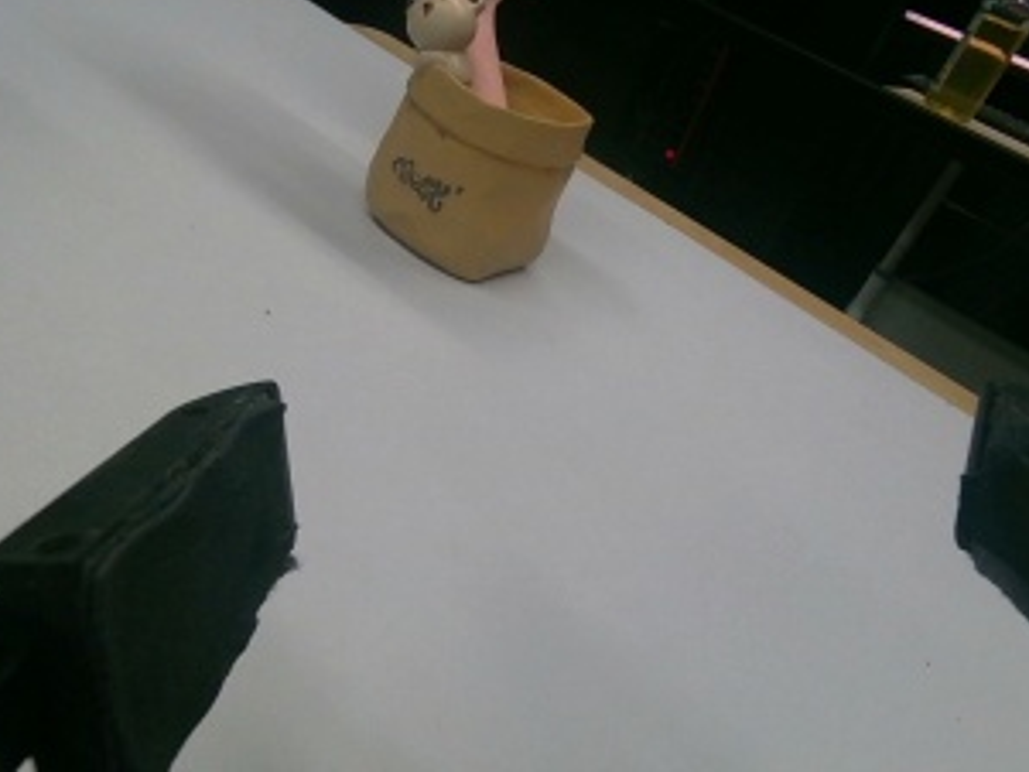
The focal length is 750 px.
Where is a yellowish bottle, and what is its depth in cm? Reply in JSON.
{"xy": [1003, 22], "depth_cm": 109.7}
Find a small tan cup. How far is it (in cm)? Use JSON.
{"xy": [470, 169], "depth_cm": 29.7}
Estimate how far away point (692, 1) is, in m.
1.160
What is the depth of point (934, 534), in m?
0.292
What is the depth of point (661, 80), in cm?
184.6
